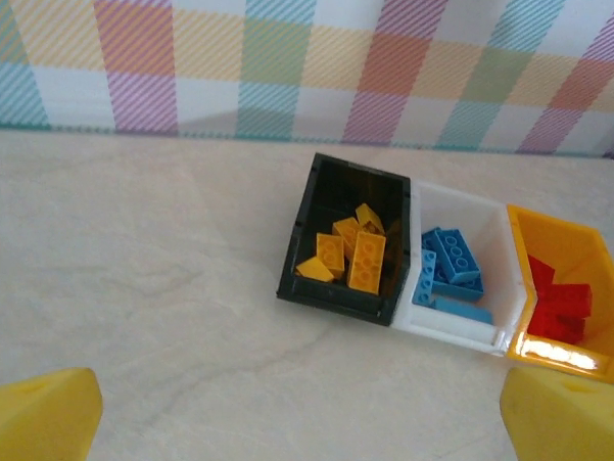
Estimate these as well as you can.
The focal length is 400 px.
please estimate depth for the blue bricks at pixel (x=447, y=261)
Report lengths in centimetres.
~45.2cm
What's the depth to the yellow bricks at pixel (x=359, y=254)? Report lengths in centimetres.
~44.1cm
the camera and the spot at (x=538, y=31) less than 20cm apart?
no
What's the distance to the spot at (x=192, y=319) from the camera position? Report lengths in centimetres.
~39.7cm
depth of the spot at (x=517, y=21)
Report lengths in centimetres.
~57.3cm
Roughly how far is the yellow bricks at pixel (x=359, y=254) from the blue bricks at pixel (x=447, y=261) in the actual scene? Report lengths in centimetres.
~10.2cm
